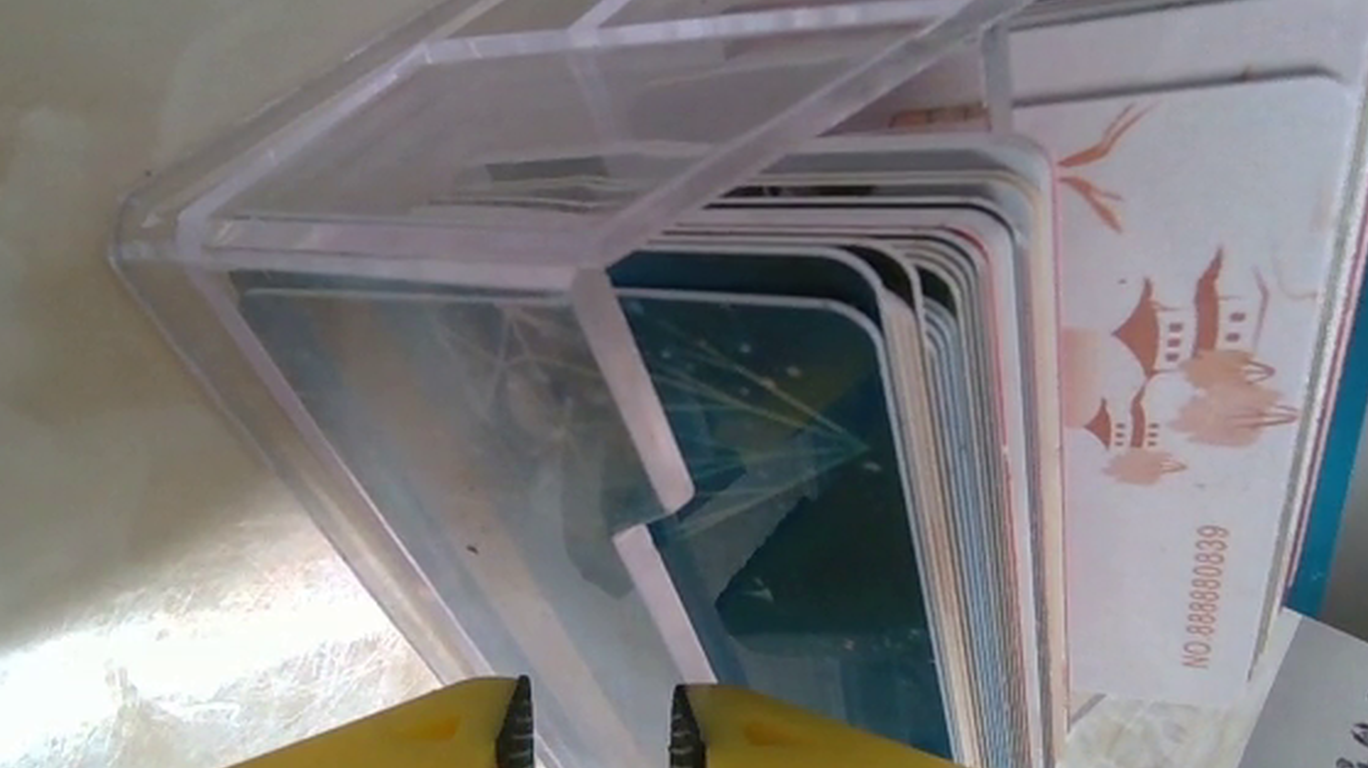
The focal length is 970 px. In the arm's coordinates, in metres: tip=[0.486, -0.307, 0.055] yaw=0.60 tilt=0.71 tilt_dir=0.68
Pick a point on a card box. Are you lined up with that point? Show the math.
Card box: pixel (419, 417)
Going straight down, the gripper lands at: (547, 678)
Gap right in the image ≈ -0.012 m
Gap up in the image ≈ 0.034 m
Image right, in the arm's axes = (cos(yaw), sin(yaw)) = (cos(0.60), sin(0.60)) = (0.825, 0.565)
Image up, in the arm's axes = (-sin(yaw), cos(yaw)) = (-0.565, 0.825)
Move = gap right × image right + gap up × image up = -0.012 × (0.825, 0.565) + 0.034 × (-0.565, 0.825) = (-0.029, 0.021) m
Target = tip + move = (0.486, -0.307) + (-0.029, 0.021) = (0.457, -0.286) m
Distance to move = √((-0.029)² + 0.021²) = 0.036 m
Lined up (within 0.02 m)? 0.036 ≥ 0.02, so no
